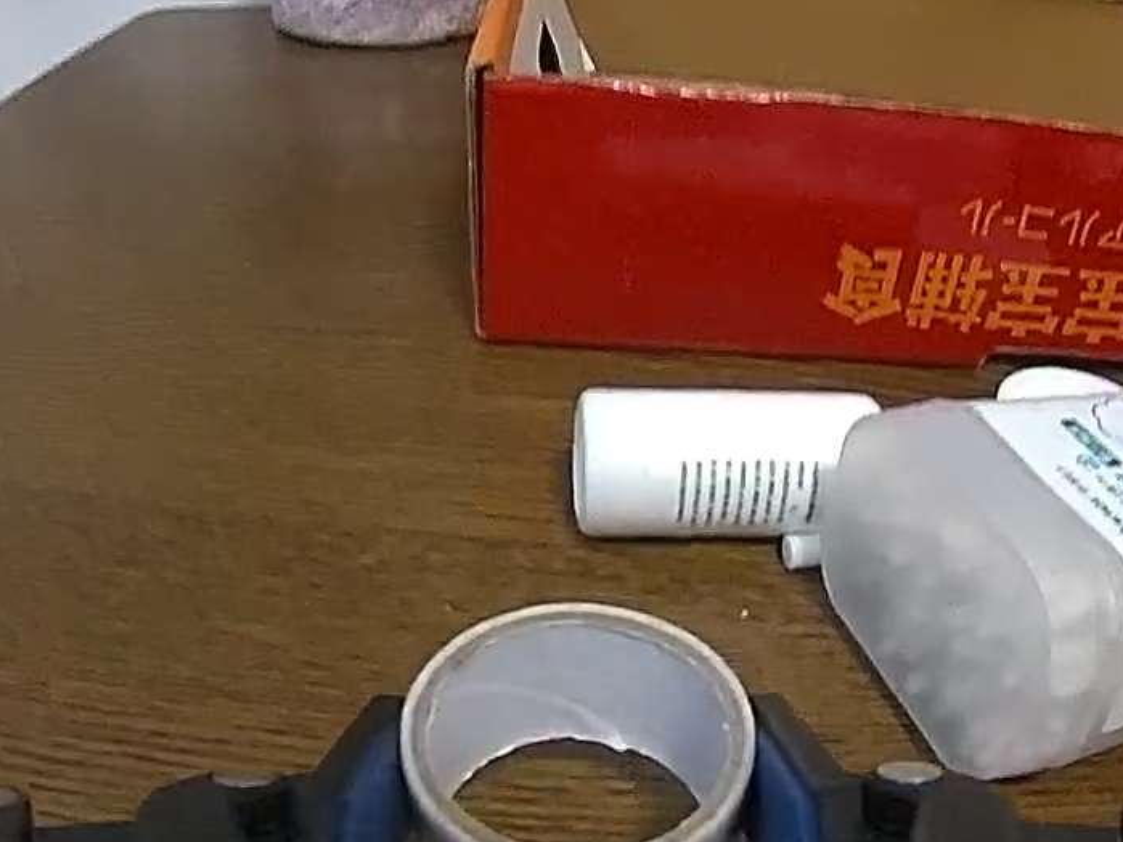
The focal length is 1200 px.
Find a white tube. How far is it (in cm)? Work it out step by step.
Position in the image: (702, 461)
Endpoints: (724, 389), (724, 535)
Apparent size = 535 − 389 = 146 px
Real size ≈ 2.8 cm
Depth = focal length × real size / apparent size = 1200 × 2.8 / 146 = 23.0 cm
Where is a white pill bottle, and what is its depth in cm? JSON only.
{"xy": [1072, 579], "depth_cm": 16.5}
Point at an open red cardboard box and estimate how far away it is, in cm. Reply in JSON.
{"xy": [992, 257], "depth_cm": 28.4}
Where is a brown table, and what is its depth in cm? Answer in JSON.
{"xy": [28, 482], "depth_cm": 24.4}
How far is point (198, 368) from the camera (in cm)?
28.8
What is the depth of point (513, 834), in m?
0.173
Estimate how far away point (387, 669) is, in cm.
20.4
